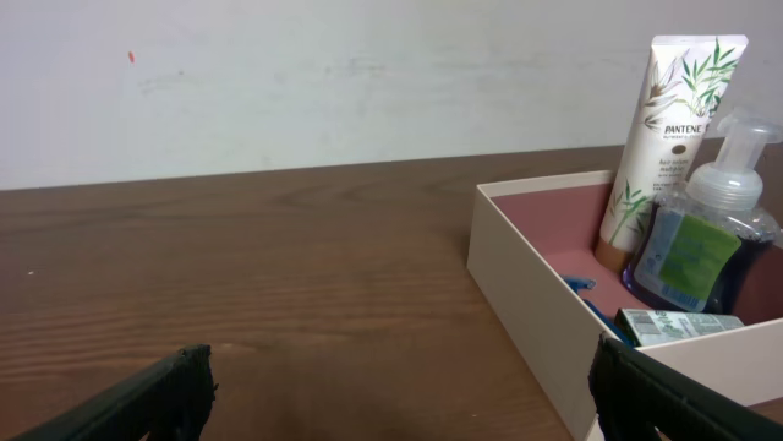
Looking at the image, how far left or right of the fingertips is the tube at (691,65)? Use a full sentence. The left/right displacement of the tube at (691,65) relative to the tool tip is 22.4 centimetres right.
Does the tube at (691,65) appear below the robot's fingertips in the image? No.
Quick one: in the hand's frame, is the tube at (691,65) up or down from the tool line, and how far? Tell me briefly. Go 4.7 centimetres up.
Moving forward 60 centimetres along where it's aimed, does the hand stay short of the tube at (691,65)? No
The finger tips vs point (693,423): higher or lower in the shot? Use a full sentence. The finger tips are higher in the shot.
